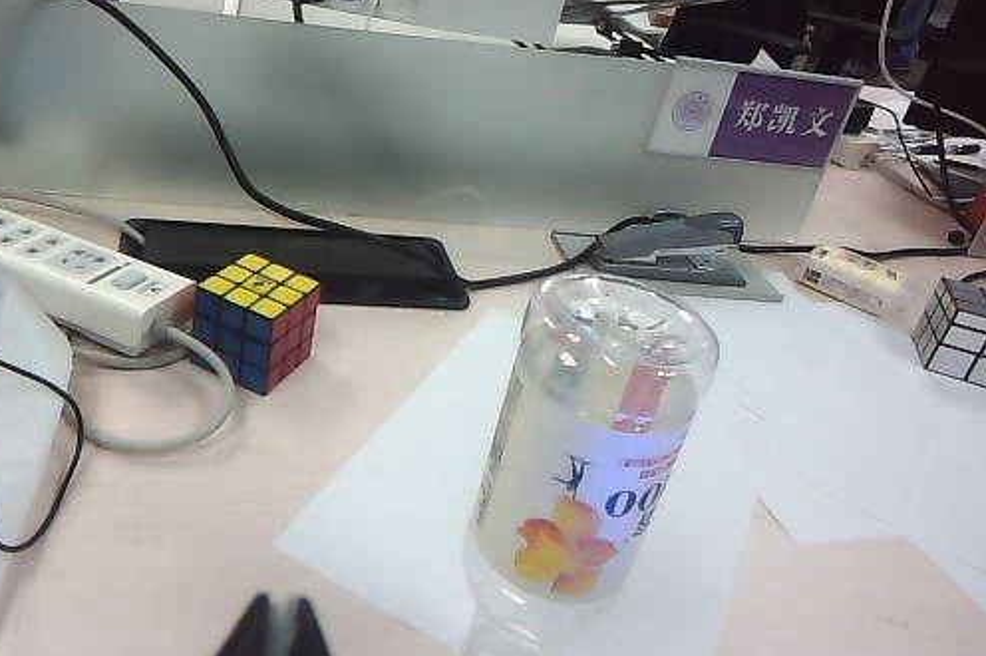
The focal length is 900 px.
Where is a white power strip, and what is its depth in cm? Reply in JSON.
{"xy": [64, 271], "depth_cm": 56.4}
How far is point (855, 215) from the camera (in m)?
0.981
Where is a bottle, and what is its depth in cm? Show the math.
Location: (589, 468)
Endpoints: (486, 470), (642, 535)
Size in the image = √((642 - 486)² + (535 - 470)²) = 169 px
Physical size ≈ 5.8 cm
Distance from the camera = focal length × physical size / size in the image = 900 × 5.8 / 169 = 30.9 cm
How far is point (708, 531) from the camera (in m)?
0.513
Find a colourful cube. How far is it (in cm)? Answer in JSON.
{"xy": [255, 319], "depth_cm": 53.3}
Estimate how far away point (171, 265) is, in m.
0.649
